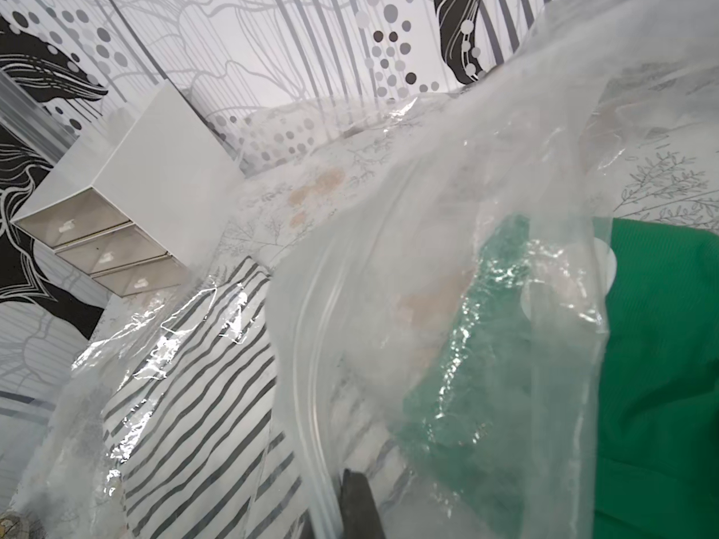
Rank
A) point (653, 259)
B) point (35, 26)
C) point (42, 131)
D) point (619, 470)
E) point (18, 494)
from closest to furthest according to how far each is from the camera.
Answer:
point (619, 470)
point (653, 259)
point (18, 494)
point (35, 26)
point (42, 131)

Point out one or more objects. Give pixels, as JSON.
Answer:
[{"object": "clear vacuum bag", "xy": [403, 212]}]

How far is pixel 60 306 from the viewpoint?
51.3 centimetres

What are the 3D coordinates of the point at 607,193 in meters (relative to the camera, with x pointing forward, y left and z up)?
(0.282, -0.172, 0.049)

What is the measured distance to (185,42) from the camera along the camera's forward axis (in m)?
0.443

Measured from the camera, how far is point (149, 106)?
405mm

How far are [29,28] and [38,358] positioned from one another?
378mm

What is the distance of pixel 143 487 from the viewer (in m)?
0.313

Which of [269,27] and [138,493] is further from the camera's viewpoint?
[269,27]

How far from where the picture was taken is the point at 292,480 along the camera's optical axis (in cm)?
26.2

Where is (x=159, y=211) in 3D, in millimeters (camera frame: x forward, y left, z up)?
(397, 212, 57)

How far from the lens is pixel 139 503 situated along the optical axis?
0.305 m

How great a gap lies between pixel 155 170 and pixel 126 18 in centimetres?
17.7

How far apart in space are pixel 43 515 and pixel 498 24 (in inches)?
25.11

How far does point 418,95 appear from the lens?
0.470 metres

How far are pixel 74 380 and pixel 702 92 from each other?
2.151 ft

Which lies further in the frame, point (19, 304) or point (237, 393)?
point (19, 304)

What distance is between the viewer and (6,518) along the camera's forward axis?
0.318 metres
